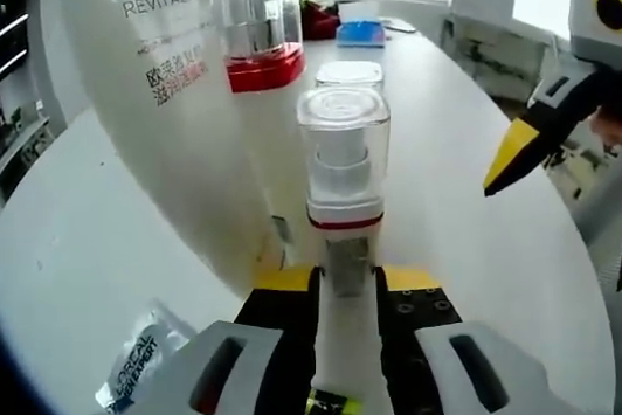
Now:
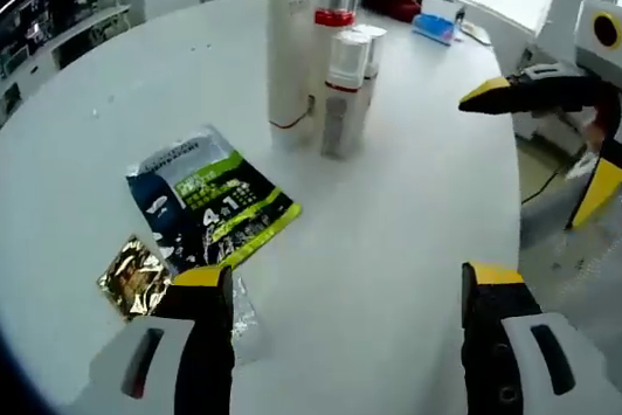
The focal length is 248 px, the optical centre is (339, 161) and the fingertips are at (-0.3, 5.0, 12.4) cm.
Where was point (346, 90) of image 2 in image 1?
[362, 225]
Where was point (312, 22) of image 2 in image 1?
[230, 94]
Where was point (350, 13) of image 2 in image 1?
[294, 49]
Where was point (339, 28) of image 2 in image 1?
[290, 89]
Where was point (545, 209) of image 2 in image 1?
[588, 213]
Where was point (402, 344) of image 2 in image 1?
out of view
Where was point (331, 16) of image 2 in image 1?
[262, 69]
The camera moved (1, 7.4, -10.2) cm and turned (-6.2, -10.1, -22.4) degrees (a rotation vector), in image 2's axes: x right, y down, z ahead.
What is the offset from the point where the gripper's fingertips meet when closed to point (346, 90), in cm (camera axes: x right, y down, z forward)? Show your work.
Same point in image 1: (362, 225)
Lens distortion: small
With the camera's turn undone = (362, 225) rotated by (6.2, 10.1, 22.4) degrees = (384, 211)
Shift in y = 211 - 90 = 121 px
Pixels from centre = 211 - 161 = 50 px
Depth = (focal length * move down - pixels from centre * move ahead) / shift = (248 * 7.4 - 50 * (-10.2)) / 121 = (1835.2 - (-510)) / 121 = 2345.2 / 121 = 19.4 cm
Right of the camera ≈ 0.6 cm
Down from the camera ≈ -5.7 cm
Offset = (right, down, depth) - fingertips = (0.6, -5.7, 19.4) - (-0.3, 5.0, 12.4) = (0.9, -10.7, 7.0) cm
Between the fingers? no
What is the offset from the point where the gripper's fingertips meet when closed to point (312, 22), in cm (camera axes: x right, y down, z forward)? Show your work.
Same point in image 1: (230, 94)
Lens distortion: too large to triangulate
Depth by eye ≈ 18.0 cm
Right of the camera ≈ -2.2 cm
Down from the camera ≈ -11.4 cm
Offset = (right, down, depth) - fingertips = (-2.2, -11.4, 18.0) - (-0.3, 5.0, 12.4) = (-1.9, -16.4, 5.6) cm
Between the fingers? no
